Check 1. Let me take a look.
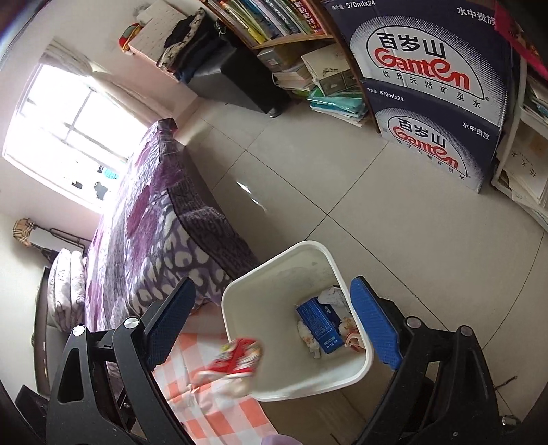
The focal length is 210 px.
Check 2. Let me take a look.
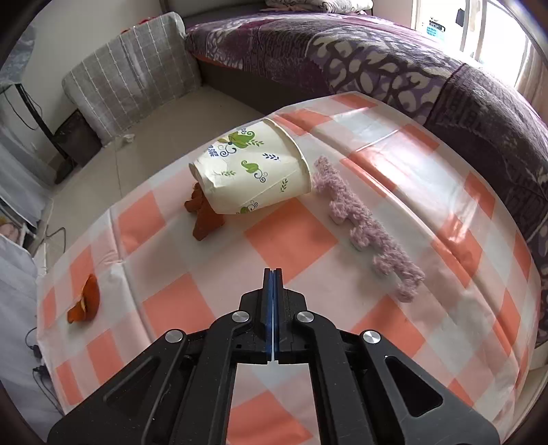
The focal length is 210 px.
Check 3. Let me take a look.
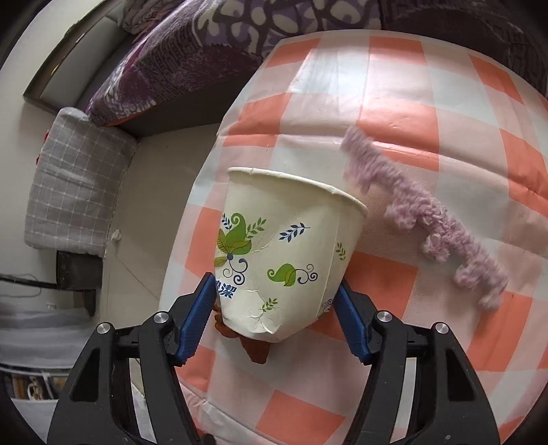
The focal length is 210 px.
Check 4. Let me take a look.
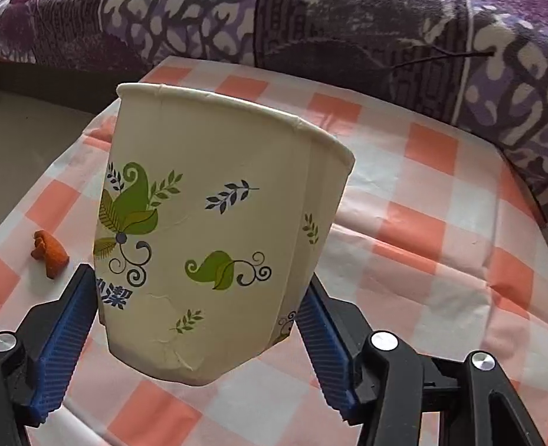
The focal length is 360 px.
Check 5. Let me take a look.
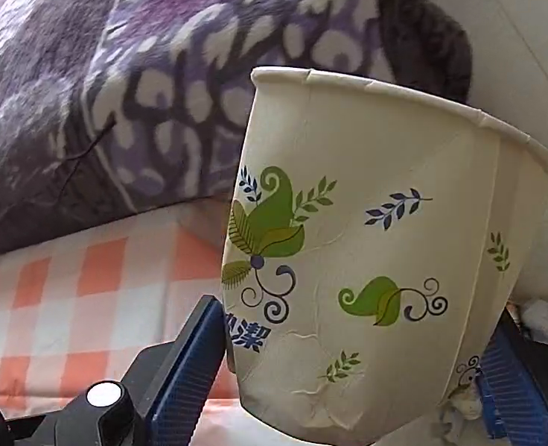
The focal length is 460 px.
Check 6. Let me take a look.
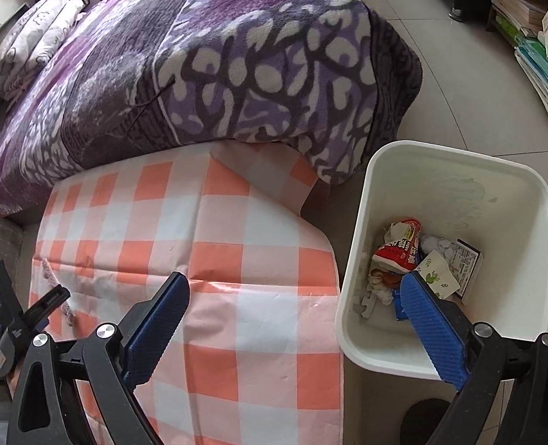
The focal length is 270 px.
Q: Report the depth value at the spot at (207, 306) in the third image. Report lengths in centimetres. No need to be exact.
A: 9
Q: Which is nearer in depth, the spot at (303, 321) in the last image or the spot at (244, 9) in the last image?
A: spot at (303, 321) in the last image
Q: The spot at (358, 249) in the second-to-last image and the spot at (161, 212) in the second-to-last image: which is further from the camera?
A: spot at (161, 212) in the second-to-last image
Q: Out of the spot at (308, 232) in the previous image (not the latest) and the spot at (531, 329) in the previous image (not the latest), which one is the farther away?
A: spot at (531, 329) in the previous image (not the latest)
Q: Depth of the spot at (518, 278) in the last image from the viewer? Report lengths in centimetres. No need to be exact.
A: 21
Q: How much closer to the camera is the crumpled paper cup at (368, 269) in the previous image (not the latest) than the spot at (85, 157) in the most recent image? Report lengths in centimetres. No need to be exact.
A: 31
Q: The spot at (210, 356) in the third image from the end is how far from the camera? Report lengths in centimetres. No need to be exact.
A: 9
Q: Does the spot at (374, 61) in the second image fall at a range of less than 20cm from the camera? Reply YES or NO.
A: NO
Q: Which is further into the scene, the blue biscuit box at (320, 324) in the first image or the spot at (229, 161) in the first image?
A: spot at (229, 161) in the first image
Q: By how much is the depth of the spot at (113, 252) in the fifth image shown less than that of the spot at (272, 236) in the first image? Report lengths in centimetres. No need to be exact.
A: 28
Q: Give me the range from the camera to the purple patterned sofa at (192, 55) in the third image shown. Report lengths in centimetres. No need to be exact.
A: 27
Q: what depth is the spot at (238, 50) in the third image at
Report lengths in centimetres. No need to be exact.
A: 25
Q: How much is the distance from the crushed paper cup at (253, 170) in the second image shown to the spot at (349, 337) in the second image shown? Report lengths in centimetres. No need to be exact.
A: 12
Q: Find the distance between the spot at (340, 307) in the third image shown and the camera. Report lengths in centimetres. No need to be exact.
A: 9
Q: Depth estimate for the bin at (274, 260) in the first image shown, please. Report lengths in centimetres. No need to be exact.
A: 33
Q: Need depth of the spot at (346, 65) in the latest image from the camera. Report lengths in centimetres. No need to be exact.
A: 25
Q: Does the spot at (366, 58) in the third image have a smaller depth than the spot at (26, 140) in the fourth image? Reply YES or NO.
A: YES
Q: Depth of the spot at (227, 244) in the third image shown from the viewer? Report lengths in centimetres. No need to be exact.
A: 10
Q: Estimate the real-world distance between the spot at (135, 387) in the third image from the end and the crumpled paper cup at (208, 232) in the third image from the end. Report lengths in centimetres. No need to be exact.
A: 22
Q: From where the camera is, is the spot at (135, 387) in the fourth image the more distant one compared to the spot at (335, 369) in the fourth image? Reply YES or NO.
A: YES
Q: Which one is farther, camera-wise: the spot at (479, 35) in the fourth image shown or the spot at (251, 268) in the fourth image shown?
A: spot at (479, 35) in the fourth image shown
